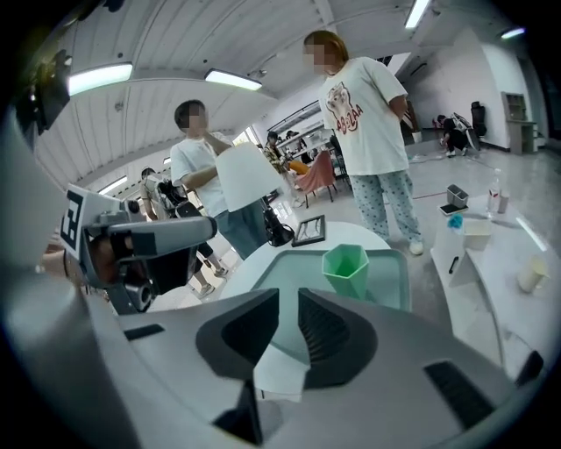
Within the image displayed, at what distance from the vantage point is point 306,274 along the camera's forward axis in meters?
0.305

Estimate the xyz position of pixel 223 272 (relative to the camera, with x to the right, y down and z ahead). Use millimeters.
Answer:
(-885, 721, 1793)

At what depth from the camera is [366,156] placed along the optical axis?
0.553 m

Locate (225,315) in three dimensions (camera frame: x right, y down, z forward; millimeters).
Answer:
(-32, 50, 61)

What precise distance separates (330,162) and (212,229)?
89.47 inches

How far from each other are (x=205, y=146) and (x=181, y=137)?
3.224 metres

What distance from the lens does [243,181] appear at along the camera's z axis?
35.2 cm

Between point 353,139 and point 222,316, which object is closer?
point 222,316

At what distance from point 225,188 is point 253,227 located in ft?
1.652

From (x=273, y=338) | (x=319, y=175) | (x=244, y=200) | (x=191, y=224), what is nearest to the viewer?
(x=191, y=224)

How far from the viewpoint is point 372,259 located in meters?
0.252

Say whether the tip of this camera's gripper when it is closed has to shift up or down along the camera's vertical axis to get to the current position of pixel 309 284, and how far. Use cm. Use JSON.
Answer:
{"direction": "down", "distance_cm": 8.2}

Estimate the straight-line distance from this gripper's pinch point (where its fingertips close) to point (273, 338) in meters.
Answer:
0.175

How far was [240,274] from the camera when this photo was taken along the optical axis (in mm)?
430

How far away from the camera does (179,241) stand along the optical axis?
0.093 m

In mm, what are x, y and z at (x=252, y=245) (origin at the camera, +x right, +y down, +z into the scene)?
(-200, 139, 832)

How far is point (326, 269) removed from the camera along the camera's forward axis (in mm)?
188

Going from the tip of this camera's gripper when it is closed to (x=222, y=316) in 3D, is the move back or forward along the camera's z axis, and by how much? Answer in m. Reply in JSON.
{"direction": "back", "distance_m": 0.047}

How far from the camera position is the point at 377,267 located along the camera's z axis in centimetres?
22.8

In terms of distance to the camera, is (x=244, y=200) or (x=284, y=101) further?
(x=284, y=101)

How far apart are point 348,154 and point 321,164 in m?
1.469

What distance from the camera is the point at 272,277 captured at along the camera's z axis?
13.72 inches

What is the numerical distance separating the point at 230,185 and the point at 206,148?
21.58 inches

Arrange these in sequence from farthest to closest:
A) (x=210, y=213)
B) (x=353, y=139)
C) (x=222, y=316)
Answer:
(x=210, y=213), (x=353, y=139), (x=222, y=316)

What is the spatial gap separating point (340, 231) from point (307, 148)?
3377 millimetres

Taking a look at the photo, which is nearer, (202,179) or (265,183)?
(265,183)

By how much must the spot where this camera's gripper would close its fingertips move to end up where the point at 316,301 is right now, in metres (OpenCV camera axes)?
(0.028, -0.003, -0.029)
